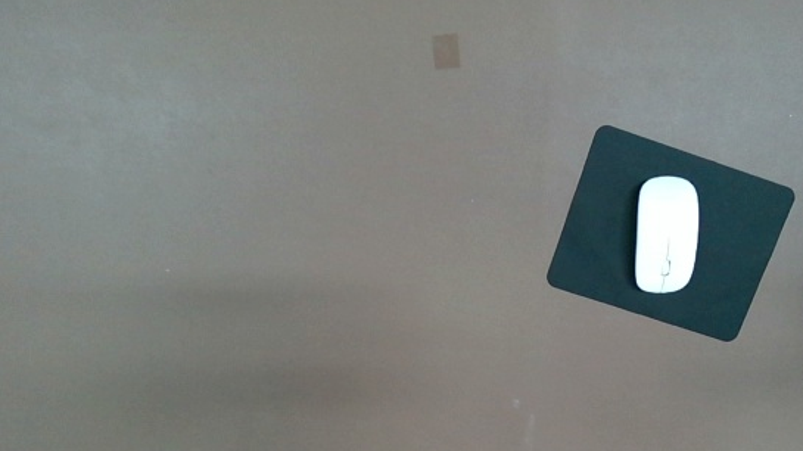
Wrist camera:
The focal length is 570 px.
With the gripper opened to 0.14 m, will the mouse fit between the fingers?
=> Yep
